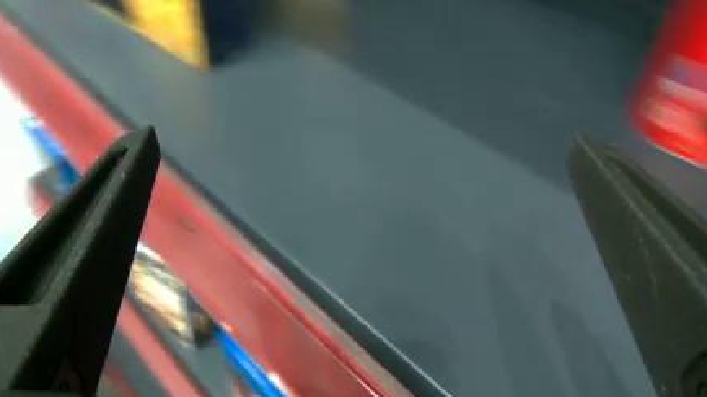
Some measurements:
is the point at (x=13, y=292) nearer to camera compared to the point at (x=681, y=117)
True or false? True.
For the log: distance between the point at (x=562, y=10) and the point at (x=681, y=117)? Approx. 0.152 m.
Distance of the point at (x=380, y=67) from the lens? Approx. 0.337 m.
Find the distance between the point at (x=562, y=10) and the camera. Approx. 0.387 m.
